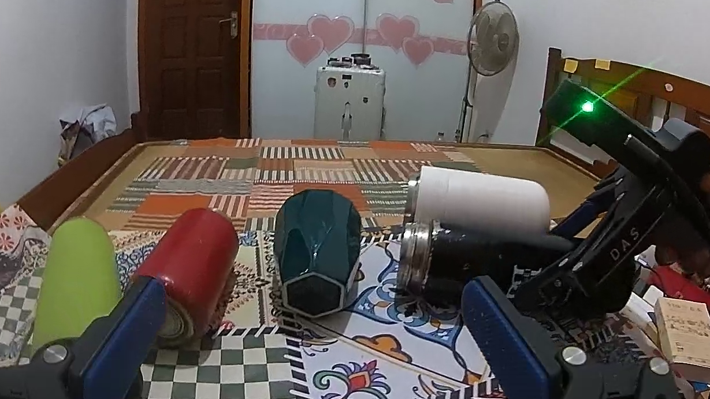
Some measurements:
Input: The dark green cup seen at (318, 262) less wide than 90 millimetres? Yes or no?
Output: Yes
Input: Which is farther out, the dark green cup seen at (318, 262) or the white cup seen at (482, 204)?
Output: white cup
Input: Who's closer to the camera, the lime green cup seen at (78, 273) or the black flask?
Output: lime green cup
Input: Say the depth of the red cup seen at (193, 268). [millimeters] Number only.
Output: 218
